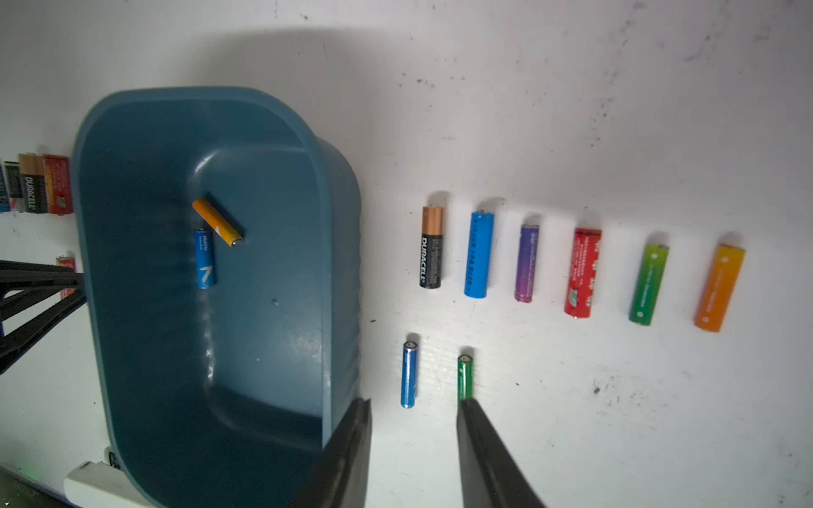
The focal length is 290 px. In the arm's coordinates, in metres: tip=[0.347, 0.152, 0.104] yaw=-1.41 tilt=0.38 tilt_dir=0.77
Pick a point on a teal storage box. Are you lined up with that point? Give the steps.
Teal storage box: at (176, 351)
Going straight down, the gripper lands at: (441, 310)
Gap right in the image ≈ -0.207 m
Gap up in the image ≈ -0.043 m
Image right, in the arm's axes = (cos(yaw), sin(yaw)) = (cos(-1.41), sin(-1.41)) = (0.160, -0.987)
Image up, in the arm's axes = (-sin(yaw), cos(yaw)) = (0.987, 0.160)
Move = gap right · image right + gap up · image up = -0.207 · (0.160, -0.987) + (-0.043) · (0.987, 0.160) = (-0.076, 0.197) m
Target = tip + move = (0.347, 0.152) + (-0.076, 0.197) = (0.271, 0.349) m
Length of the move = √((-0.076)² + 0.197²) = 0.211 m
Lined up (within 0.02 m)? 0.211 ≥ 0.02, so no
